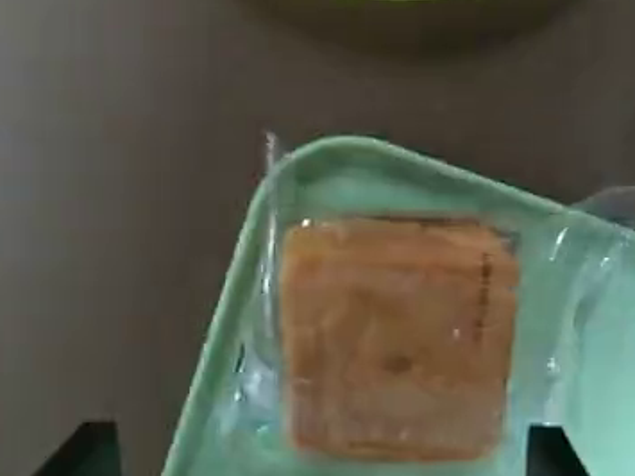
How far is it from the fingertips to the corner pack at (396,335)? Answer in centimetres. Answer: 5.9 centimetres
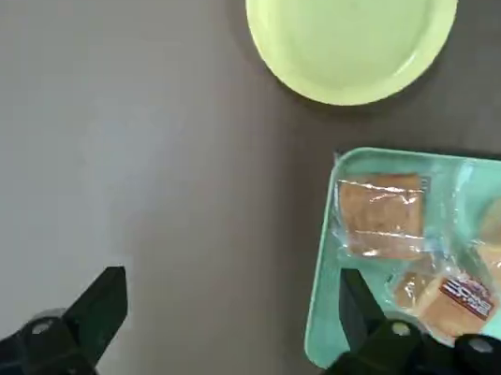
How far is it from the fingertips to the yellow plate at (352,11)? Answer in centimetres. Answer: 27.5 centimetres
